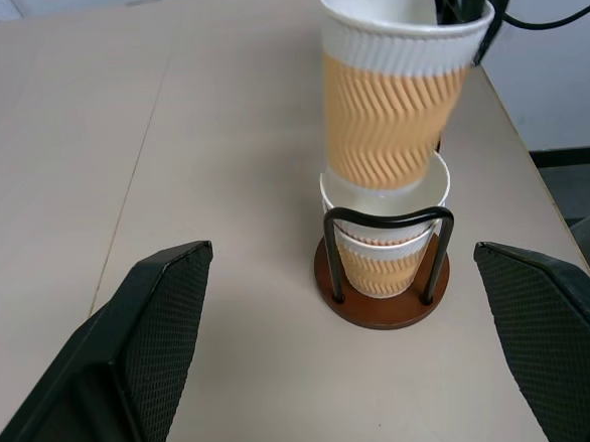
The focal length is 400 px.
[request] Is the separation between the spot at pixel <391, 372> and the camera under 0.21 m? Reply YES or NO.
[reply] NO.
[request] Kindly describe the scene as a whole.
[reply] A pale tabletop with a thin seam on its left side holds a round brown base with a black wire frame, in which white and tan paper cups are nested. Another cup of similar design is positioned above them, with a dark object at its rim. Two black, textured gripper fingers extend into view from the lower left and the right, and a dark cable appears at the upper right.
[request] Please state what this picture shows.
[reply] The picture shows a white paper cup with a ribbed tan band positioned above other cups in a black wire holder on a pale table, with a black gripper's fingers in the foreground.
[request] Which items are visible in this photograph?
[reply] Paper cups with ribbed tan bands, a black wire holder on a round brown base, a pale tabletop, a dark cable and black gripper fingers are visible.
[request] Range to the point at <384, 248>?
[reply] Roughly 0.215 m.
